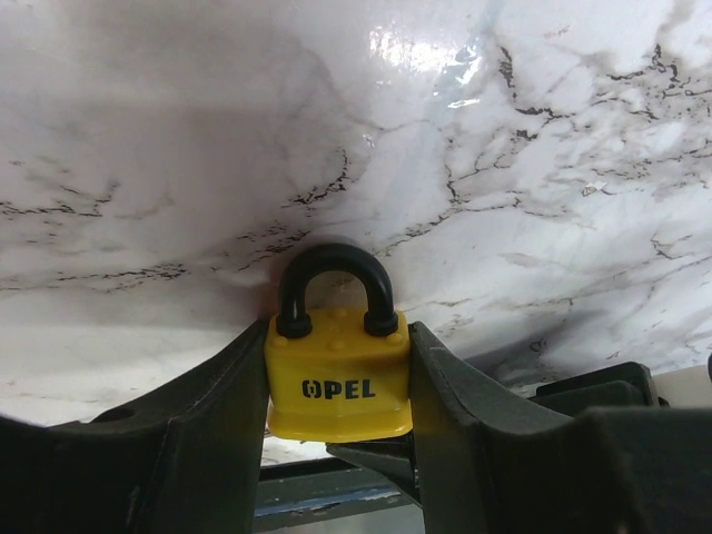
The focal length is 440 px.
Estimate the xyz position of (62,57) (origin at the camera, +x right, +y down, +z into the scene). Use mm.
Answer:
(-52, -38, 75)

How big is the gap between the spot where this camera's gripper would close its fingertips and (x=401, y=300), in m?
0.024

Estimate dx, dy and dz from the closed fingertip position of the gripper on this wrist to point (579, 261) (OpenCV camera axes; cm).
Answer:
(8.9, -2.3, 1.4)

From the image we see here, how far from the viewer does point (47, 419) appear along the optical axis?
165 mm

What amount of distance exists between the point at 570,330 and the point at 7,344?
221mm

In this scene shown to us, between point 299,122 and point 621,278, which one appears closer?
point 299,122

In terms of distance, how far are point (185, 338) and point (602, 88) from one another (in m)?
0.141

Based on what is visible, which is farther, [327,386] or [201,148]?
[327,386]

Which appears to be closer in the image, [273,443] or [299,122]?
[299,122]

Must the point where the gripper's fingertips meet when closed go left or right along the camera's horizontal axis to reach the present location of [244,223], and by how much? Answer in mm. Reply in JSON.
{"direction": "left", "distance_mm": 23}

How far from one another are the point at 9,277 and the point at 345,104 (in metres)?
0.095

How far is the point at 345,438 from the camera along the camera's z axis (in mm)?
134

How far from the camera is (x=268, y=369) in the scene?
12.7 centimetres

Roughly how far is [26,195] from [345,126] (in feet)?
0.233

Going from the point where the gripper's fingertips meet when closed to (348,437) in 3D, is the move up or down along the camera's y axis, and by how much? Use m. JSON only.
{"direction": "down", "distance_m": 0.032}

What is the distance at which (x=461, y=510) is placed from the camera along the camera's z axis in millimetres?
71

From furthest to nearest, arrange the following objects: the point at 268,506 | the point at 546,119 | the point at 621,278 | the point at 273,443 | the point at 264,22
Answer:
the point at 268,506 → the point at 273,443 → the point at 621,278 → the point at 546,119 → the point at 264,22

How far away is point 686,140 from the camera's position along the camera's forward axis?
127mm

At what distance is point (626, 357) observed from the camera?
10.08 inches

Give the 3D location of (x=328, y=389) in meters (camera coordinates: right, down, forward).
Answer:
(-0.009, 0.035, 0.129)

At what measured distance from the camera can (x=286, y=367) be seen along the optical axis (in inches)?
4.97

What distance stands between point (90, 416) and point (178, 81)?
14.6 centimetres

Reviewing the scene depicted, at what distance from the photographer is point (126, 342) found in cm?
13.9

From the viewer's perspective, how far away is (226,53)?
8.1 centimetres

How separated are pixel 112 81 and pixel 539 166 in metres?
0.104

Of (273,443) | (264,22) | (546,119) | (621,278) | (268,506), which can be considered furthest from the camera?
(268,506)

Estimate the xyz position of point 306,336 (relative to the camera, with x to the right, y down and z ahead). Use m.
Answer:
(-0.016, 0.019, 0.131)
